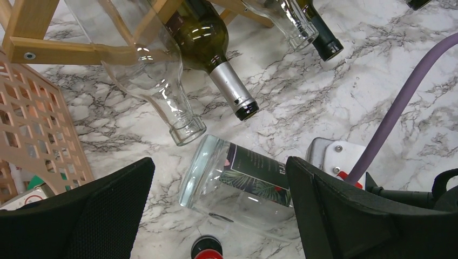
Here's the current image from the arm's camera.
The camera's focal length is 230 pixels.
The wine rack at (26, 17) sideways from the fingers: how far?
left: 0.136 m
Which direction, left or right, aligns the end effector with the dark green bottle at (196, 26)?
left
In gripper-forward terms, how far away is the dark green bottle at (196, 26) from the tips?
about 0.181 m
